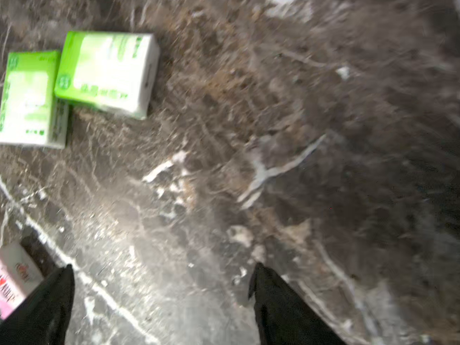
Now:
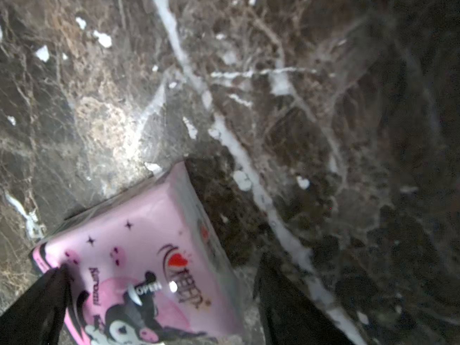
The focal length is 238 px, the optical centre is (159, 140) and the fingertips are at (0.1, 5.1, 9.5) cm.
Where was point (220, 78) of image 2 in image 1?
[24, 200]
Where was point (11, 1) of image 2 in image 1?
out of view
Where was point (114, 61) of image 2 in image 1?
out of view
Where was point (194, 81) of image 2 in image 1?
[16, 205]
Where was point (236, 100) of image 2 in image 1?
[31, 206]
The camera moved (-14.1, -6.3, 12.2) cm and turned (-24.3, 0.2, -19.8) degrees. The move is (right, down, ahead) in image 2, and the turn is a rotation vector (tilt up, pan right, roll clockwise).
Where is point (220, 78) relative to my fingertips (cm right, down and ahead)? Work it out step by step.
Match in image 1: (24, 200)
Lens distortion: small
Corrected for the turn = (24, 200) rotated by (24.3, -0.2, 19.8) degrees = (24, 48)
Disparity in x = 24 - 220 = -196 px
Pixels from centre = 24 - 159 = -135 px
Depth = (focal length * move right - pixels from centre * move ahead) / disparity = (238 * (-14.1) - (-135) * 12.2) / (-196) = (-3355.8 - (-1647)) / (-196) = -1708.8 / (-196) = 8.7 cm
Right of the camera ~ 2.2 cm
Down from the camera ~ -2.1 cm
From the fingertips = (right, down, depth) - fingertips = (2.2, -2.1, 8.7) - (0.1, 5.1, 9.5) = (2.1, -7.2, -0.8) cm
Is that point where the fingertips would close? no
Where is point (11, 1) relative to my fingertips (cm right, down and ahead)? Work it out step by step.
Match in image 1: out of view, so can't triangulate
Depth by eye ~ 10.5 cm
Right of the camera ~ -6.6 cm
Down from the camera ~ -5.7 cm
From the fingertips = (right, down, depth) - fingertips = (-6.6, -5.7, 10.5) - (0.1, 5.1, 9.5) = (-6.7, -10.8, 1.0) cm
Is that point where the fingertips would close? no
